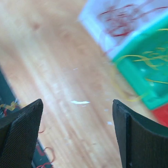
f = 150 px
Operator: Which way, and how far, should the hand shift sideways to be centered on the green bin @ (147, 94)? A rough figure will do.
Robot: About 12 cm to the right, I think.
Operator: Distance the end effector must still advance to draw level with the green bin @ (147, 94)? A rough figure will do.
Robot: Roughly 8 cm ahead of the tips.
